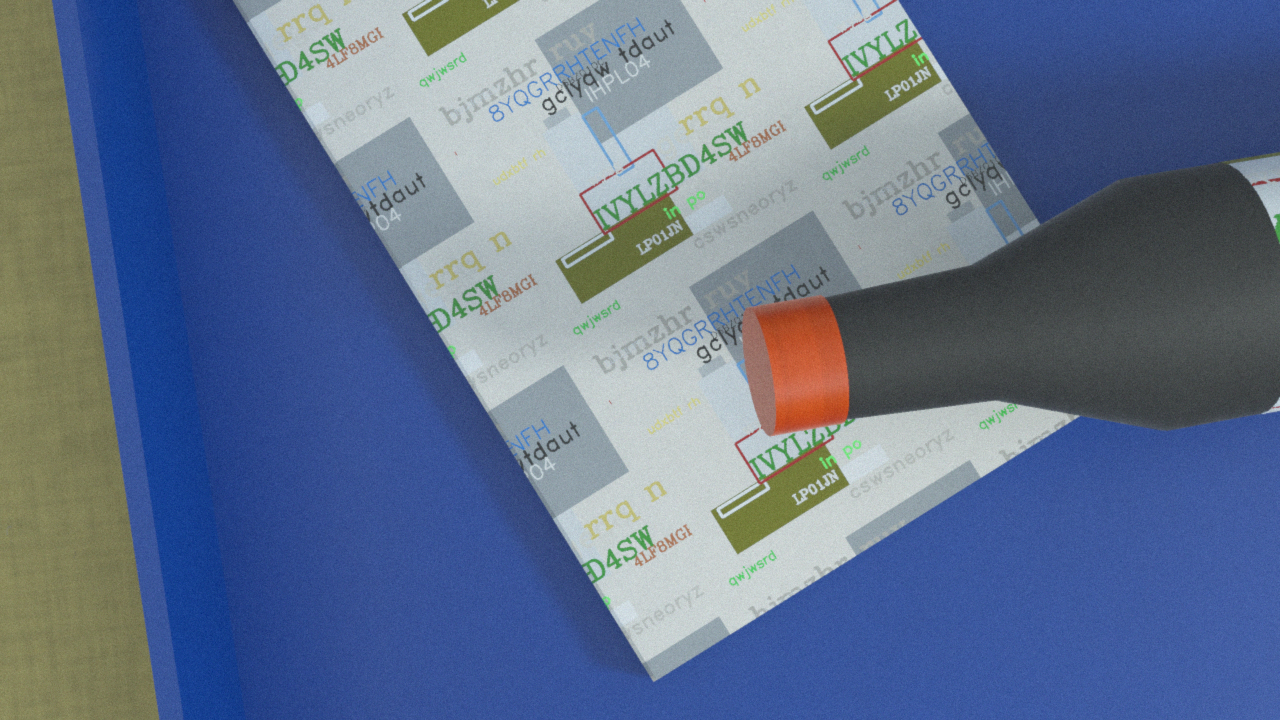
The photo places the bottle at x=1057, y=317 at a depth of 51.2 cm.
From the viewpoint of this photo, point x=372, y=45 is 57.7 cm away.
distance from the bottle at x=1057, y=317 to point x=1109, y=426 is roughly 8.0 cm
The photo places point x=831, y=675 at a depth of 58.0 cm.
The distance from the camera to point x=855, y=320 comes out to 51.4 cm.
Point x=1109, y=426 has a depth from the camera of 58.3 cm.
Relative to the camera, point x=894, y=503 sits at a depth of 57.0 cm.
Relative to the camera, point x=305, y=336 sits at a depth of 58.5 cm.
